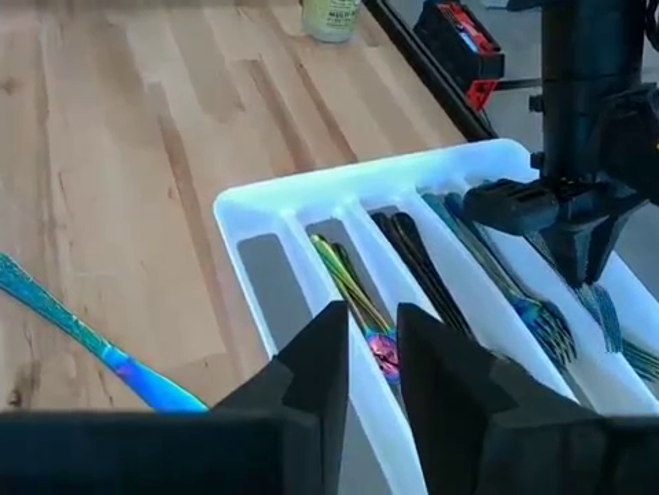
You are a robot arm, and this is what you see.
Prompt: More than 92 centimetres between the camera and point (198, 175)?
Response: No.

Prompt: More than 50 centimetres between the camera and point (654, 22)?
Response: No.

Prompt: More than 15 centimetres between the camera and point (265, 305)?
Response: Yes.

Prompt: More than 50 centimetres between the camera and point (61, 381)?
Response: No.

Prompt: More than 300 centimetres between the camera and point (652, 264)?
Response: No.

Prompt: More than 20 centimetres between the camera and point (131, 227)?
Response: Yes.

